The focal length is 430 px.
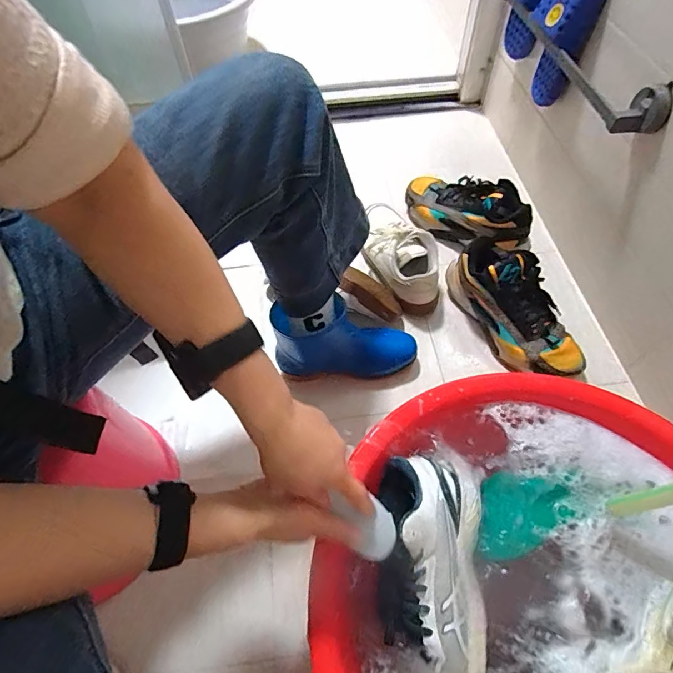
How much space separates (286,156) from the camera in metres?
0.444

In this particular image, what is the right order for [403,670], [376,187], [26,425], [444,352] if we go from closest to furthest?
[26,425], [403,670], [444,352], [376,187]

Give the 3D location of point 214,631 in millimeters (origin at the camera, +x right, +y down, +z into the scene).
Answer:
(-155, 375, 549)

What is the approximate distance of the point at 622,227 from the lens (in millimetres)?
817

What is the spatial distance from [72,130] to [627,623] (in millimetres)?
651

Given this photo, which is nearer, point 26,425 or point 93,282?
point 26,425

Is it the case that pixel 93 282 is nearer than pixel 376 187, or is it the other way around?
pixel 93 282

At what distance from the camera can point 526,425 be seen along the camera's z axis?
0.557 metres

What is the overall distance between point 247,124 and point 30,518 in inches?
14.79

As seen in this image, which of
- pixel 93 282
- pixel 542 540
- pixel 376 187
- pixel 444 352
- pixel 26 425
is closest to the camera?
pixel 26 425

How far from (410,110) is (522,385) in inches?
40.25

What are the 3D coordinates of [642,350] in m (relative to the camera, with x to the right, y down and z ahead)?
(0.538, 0.025, 0.758)

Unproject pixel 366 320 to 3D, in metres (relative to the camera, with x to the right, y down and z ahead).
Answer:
(0.054, -0.030, 0.785)

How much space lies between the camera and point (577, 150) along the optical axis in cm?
90.7

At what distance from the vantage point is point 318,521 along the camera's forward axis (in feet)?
1.259

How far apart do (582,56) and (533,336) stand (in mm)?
546

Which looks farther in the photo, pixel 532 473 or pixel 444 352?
pixel 444 352

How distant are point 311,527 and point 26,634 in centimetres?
20.6

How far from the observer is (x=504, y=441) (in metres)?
0.547

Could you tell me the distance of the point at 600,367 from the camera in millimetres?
812

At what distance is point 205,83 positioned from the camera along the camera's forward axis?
0.420 m

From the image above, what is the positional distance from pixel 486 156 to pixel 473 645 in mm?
1155

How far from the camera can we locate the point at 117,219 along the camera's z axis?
0.903ft
